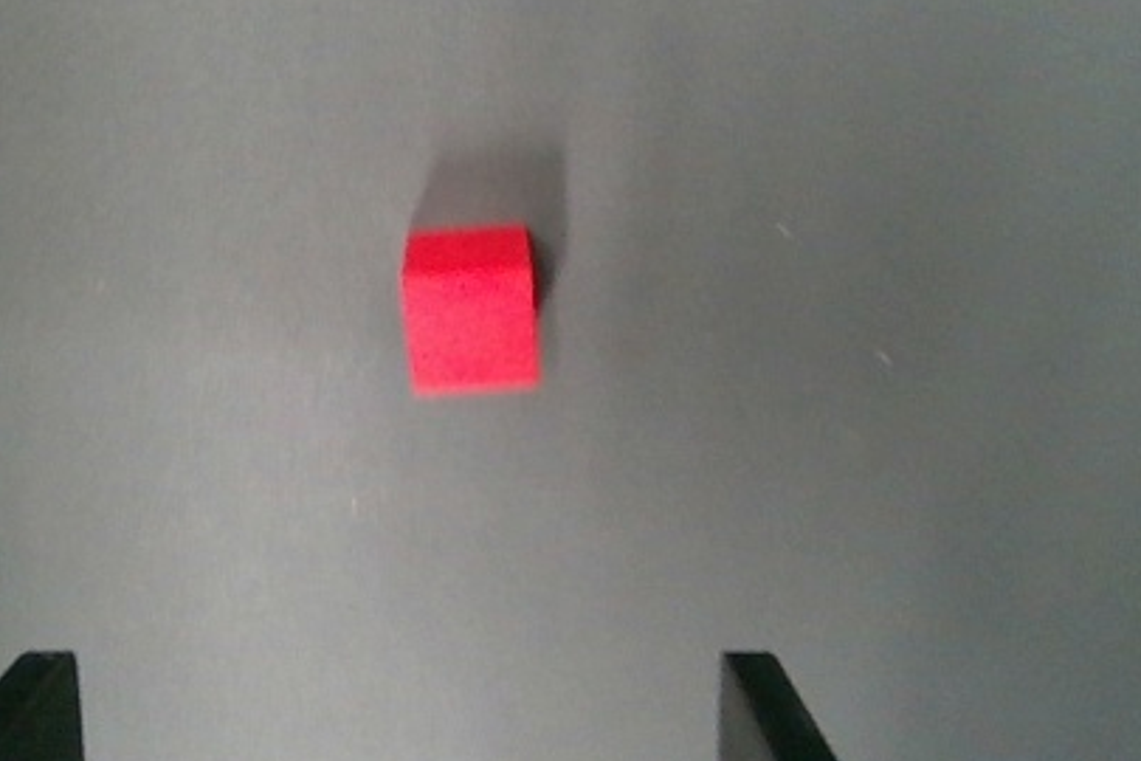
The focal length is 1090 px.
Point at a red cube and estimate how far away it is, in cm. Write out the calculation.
Position in the image: (471, 277)
Edges: (464, 229), (475, 390)
Size in pixels = √((475 - 464)² + (390 - 229)²) = 161 px
Real size ≈ 4.8 cm
Distance = focal length × real size / size in pixels = 1090 × 4.8 / 161 = 32.5 cm
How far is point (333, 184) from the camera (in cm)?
32.3
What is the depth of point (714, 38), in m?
0.30
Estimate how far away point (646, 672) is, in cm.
40.3
